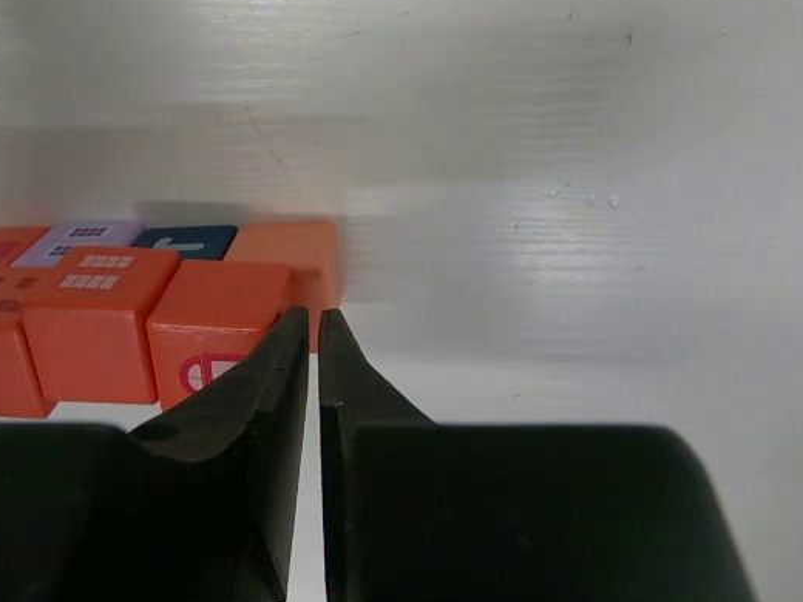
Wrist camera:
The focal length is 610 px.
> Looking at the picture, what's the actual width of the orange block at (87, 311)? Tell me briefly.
Around 1.1 inches across.
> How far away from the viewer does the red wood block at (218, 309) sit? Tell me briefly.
Depth: 5.6 inches.
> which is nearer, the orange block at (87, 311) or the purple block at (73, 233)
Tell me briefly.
the orange block
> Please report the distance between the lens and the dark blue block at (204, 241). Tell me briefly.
It's roughly 7.1 inches from the lens.
